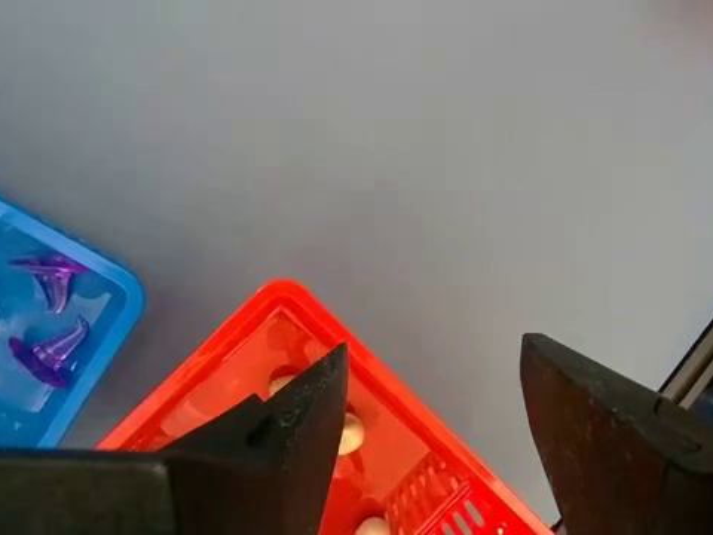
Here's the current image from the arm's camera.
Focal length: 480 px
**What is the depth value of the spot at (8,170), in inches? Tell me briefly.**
The distance from the camera to the spot at (8,170) is 7.0 in.

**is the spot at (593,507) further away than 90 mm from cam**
Nope

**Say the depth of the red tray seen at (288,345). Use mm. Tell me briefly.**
Measured from the camera, the red tray seen at (288,345) is 200 mm away.

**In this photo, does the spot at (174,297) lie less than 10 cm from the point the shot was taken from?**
Nope

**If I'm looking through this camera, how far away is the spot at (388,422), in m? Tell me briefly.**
Measured from the camera, the spot at (388,422) is 0.214 m away.

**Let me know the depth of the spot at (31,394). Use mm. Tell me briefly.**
The spot at (31,394) lies at roughly 186 mm from the camera.

